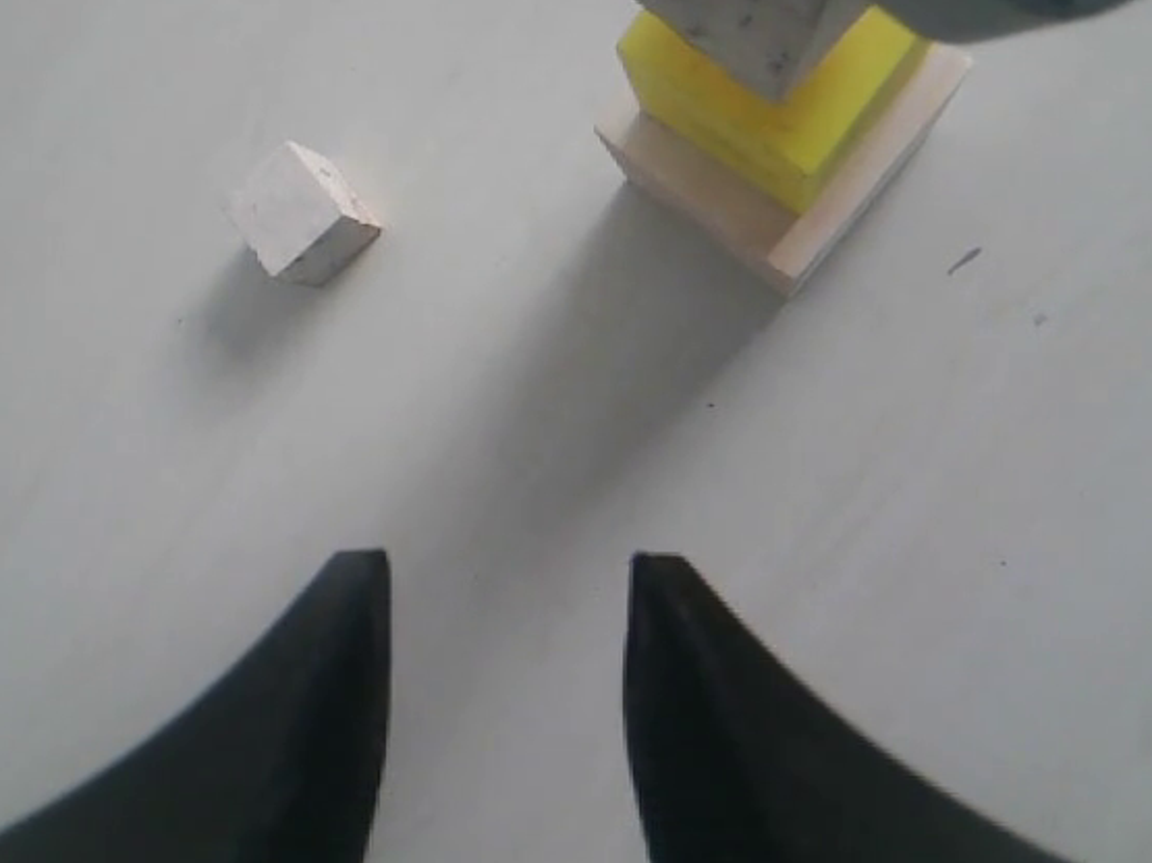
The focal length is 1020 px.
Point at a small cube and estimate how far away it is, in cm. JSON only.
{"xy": [302, 212], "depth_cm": 39.3}
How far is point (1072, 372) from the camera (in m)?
0.359
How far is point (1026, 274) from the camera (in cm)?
36.4
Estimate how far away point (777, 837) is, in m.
0.068
